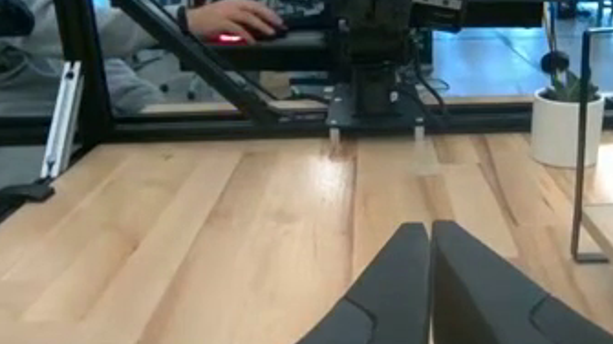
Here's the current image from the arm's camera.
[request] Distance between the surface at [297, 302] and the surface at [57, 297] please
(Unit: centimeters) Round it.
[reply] 18 cm.
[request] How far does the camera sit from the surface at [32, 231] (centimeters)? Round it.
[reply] 57 cm.
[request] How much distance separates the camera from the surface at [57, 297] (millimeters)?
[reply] 467 mm.
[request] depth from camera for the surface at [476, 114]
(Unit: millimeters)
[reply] 786 mm.
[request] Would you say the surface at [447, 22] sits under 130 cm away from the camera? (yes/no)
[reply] Yes.
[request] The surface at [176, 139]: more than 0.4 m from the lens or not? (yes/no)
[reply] Yes.
